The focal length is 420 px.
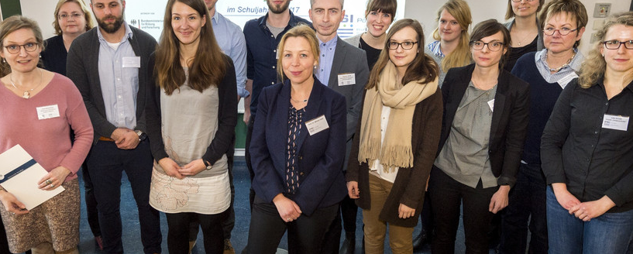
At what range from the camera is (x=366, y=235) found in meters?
2.25

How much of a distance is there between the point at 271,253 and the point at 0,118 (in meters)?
1.38

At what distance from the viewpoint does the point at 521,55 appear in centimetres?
277

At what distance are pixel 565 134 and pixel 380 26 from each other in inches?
45.7

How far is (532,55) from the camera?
240cm

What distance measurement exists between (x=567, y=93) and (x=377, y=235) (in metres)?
1.10

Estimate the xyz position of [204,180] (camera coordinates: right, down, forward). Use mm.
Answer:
(-578, 276, 2097)

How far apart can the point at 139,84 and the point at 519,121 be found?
1.91 metres

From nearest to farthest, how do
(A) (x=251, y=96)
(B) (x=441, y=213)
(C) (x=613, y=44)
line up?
(C) (x=613, y=44) < (B) (x=441, y=213) < (A) (x=251, y=96)

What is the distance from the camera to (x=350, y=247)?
2.88 meters

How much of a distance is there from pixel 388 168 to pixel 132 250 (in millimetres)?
1956

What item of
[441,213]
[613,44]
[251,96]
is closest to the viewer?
[613,44]

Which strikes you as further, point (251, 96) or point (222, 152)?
point (251, 96)

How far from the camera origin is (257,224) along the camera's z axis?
1.91 metres

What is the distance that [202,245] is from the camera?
3028 millimetres

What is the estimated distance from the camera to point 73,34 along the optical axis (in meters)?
2.71

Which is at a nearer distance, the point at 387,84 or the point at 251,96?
the point at 387,84

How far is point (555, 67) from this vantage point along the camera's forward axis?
2271 mm

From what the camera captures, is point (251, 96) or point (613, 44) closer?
point (613, 44)

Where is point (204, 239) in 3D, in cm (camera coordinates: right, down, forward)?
(-61, 61, 221)

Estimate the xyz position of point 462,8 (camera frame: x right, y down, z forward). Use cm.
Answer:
(86, -70, 257)

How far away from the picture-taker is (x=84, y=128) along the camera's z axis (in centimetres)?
198

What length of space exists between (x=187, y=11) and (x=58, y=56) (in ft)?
4.20
